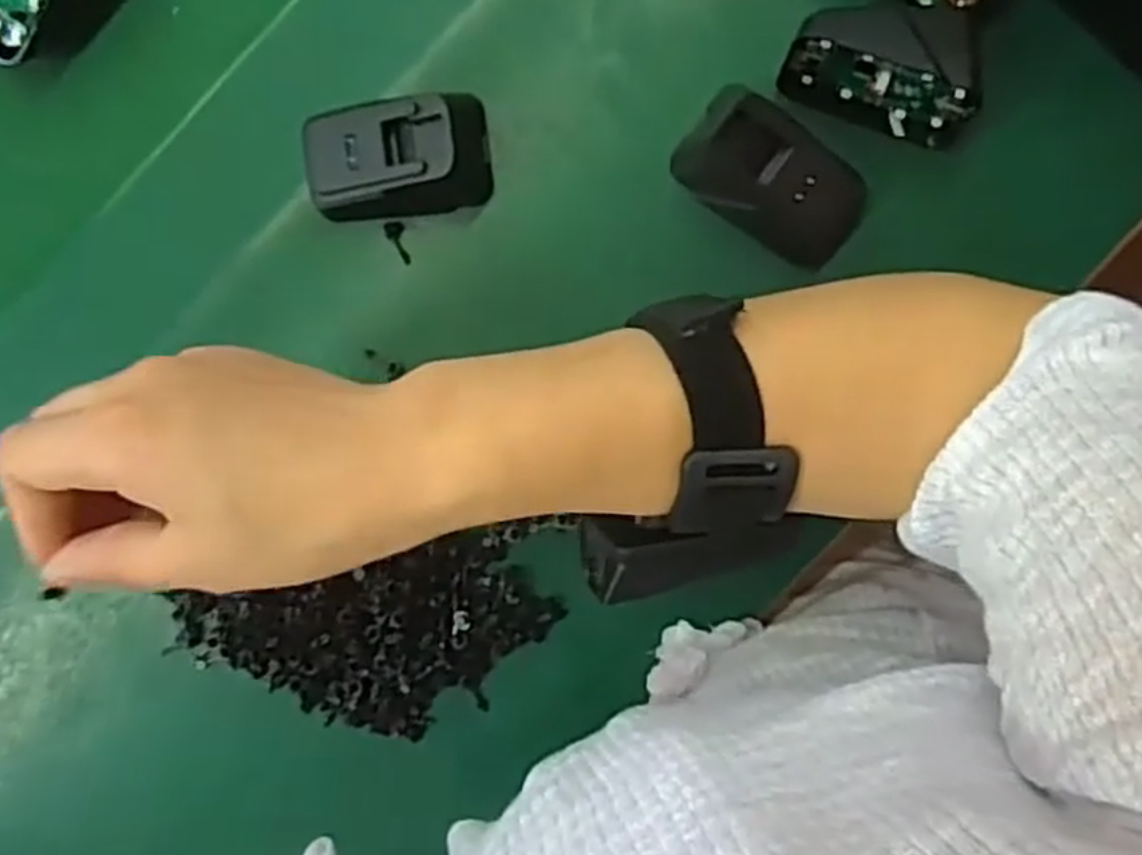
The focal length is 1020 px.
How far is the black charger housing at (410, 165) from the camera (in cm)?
38.1
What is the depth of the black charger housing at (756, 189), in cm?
37.9
